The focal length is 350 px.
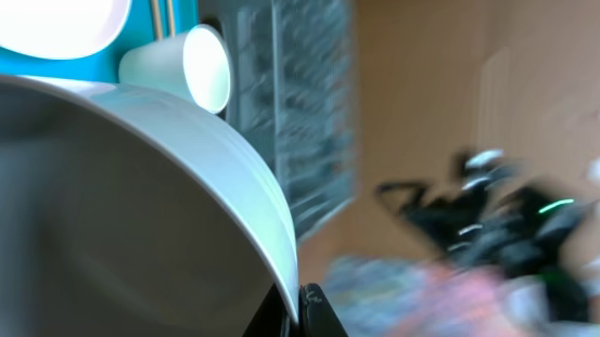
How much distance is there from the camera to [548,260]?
1.355ft

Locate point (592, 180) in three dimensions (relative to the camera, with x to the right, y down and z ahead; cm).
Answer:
(73.5, 3.0, 87.9)

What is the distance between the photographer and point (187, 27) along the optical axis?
41.3 cm

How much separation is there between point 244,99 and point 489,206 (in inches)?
12.65

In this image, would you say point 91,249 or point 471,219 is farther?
point 471,219

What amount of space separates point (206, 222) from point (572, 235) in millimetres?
446

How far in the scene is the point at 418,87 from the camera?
38.52 inches

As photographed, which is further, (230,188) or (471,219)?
(471,219)

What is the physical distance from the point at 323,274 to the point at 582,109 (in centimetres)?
77.6

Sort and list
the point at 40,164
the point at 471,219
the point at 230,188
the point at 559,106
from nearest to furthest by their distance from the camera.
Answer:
the point at 230,188 → the point at 40,164 → the point at 471,219 → the point at 559,106

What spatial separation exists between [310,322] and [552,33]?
1064mm

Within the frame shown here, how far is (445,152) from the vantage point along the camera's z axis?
0.98m

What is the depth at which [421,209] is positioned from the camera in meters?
0.42

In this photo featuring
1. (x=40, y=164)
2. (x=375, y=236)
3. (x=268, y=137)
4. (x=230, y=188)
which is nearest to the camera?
(x=230, y=188)

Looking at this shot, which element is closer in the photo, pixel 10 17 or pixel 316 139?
pixel 10 17

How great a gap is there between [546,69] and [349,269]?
0.77 metres

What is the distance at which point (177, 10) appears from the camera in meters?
0.40

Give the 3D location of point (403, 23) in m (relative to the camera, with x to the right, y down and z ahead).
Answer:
(0.281, -0.396, 0.963)

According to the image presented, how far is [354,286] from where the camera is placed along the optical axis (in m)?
1.13

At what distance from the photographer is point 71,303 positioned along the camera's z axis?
0.424 feet

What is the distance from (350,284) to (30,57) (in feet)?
3.47

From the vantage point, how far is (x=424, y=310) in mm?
1081

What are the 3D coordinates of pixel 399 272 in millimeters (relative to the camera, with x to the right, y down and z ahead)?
(312, 326, 1099)
